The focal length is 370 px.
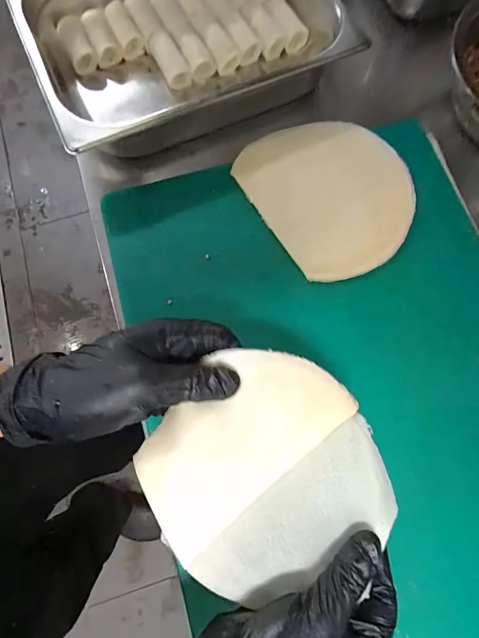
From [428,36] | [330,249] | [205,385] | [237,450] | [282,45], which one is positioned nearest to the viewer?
[205,385]

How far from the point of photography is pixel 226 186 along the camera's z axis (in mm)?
379

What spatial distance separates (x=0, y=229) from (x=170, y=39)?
4.077 feet

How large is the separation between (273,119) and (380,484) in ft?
1.33

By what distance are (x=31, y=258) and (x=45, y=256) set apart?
54 millimetres

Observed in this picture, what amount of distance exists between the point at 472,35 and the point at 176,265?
415 millimetres

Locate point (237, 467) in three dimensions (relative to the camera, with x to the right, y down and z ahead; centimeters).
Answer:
(-0.1, 9.9, 24.8)

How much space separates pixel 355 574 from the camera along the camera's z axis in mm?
223

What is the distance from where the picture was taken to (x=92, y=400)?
20.7cm

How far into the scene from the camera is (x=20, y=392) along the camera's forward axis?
0.694ft

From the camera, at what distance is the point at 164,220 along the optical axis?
0.37m

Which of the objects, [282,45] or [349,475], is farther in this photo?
[282,45]

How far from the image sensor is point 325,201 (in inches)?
14.65

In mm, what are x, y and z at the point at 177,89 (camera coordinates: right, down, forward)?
(-73, -272, 449)

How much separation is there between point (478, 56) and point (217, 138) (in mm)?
310

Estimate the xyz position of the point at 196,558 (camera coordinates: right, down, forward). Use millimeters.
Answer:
(-26, 146, 228)

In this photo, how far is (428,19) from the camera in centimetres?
48.2

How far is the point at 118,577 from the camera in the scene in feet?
3.43

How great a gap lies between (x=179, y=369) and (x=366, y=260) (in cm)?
21.9

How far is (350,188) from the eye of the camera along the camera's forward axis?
0.37 m

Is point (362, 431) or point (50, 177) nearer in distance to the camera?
point (362, 431)

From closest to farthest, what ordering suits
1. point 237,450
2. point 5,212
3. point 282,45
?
point 237,450, point 282,45, point 5,212

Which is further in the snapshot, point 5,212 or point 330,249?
point 5,212
